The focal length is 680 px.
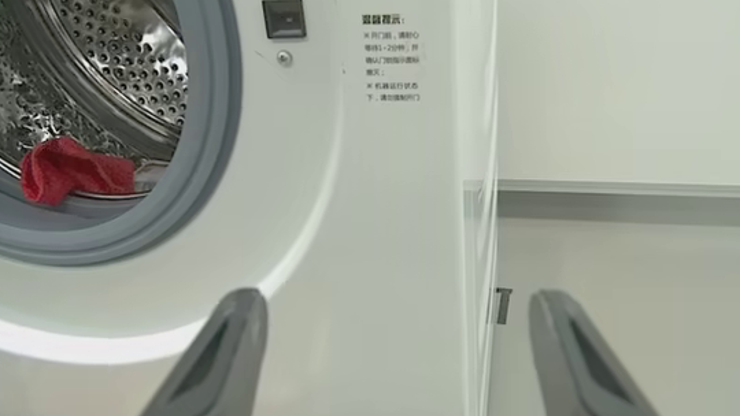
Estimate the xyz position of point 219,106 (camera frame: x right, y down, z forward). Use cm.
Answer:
(-8.7, -5.8, 39.7)

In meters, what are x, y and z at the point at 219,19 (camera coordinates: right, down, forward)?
(-0.081, -0.100, 0.376)

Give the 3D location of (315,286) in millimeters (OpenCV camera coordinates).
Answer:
(-35, 49, 423)

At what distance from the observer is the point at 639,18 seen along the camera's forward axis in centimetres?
88.2

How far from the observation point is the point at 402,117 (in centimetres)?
36.7

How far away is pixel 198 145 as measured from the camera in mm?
408

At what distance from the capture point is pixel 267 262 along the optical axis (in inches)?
17.42

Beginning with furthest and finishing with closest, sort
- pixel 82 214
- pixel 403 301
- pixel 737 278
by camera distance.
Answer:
pixel 737 278 > pixel 82 214 > pixel 403 301

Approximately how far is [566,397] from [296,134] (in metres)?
0.321

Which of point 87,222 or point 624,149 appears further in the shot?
point 624,149

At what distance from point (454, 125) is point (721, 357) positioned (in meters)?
0.570

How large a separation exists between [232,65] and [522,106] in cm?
64.3

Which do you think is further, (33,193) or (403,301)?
(33,193)

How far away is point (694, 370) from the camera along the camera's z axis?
740 millimetres

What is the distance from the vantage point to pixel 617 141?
959mm

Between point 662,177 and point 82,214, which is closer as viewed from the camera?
point 82,214

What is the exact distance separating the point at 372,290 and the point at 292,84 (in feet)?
0.432

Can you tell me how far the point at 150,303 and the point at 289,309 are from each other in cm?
11.2

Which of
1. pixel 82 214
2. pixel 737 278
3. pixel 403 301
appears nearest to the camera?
pixel 403 301

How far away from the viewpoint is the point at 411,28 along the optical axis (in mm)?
348

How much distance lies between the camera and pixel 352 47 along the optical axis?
35.6 cm

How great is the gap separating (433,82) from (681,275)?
0.695 metres

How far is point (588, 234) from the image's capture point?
103.7 cm
